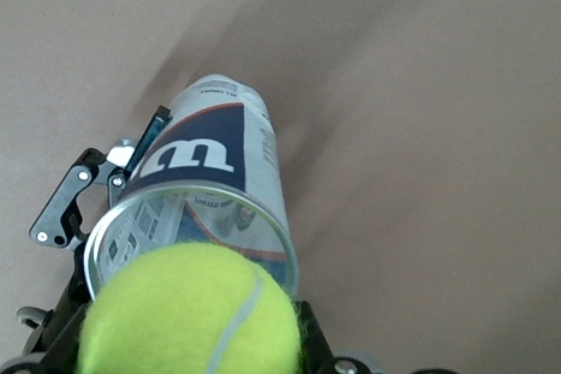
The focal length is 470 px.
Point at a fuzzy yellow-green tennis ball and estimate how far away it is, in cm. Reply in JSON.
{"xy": [190, 342], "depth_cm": 11.6}
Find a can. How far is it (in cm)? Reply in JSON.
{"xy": [206, 184], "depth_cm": 17.3}
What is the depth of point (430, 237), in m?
0.408
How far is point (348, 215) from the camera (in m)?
0.398
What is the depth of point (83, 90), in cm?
35.1
